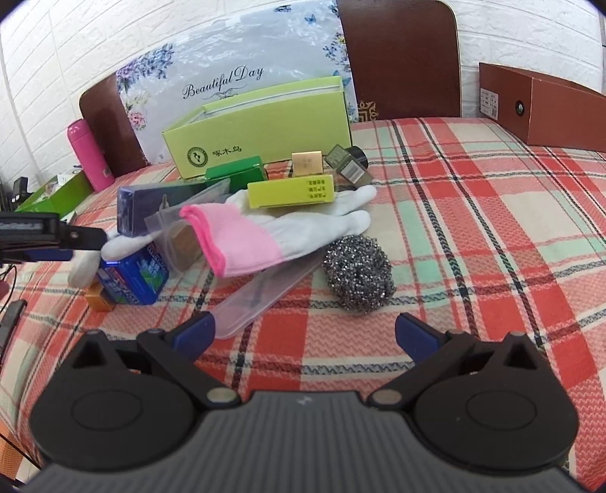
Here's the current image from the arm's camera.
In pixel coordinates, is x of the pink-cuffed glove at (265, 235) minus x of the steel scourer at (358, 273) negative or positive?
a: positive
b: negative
b
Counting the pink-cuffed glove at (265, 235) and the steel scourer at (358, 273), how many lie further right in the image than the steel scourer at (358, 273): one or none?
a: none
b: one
a
